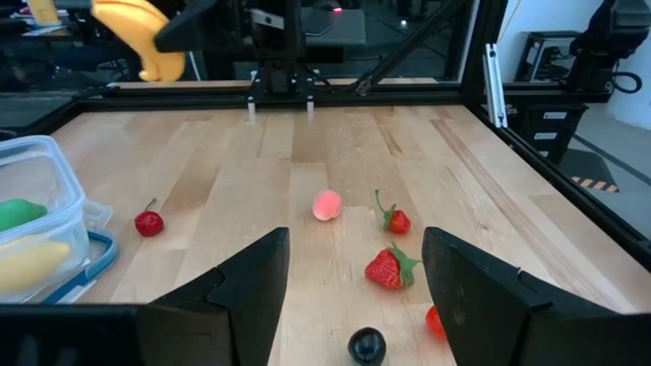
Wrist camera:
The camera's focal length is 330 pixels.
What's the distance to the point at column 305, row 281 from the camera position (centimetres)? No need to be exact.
~28 centimetres

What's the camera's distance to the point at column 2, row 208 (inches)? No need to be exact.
~11 inches

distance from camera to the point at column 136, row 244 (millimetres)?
~316 millimetres

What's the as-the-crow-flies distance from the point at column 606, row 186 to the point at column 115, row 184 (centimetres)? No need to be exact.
~233 centimetres

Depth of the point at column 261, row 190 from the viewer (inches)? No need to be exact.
~16 inches

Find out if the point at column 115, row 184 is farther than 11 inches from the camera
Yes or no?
Yes

